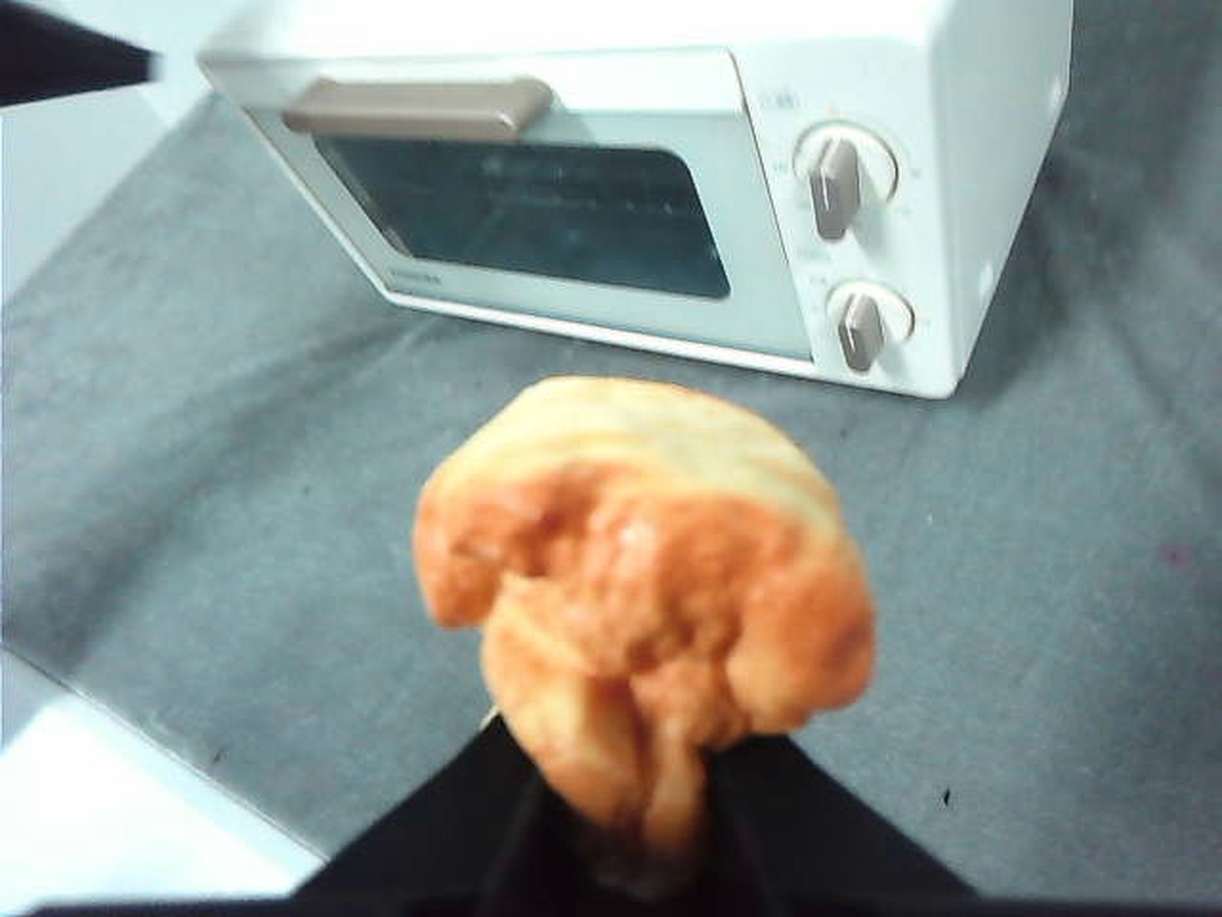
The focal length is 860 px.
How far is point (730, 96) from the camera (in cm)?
29.8
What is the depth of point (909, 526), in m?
0.385
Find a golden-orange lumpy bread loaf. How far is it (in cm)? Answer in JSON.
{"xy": [648, 583], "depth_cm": 7.9}
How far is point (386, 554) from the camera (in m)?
0.479
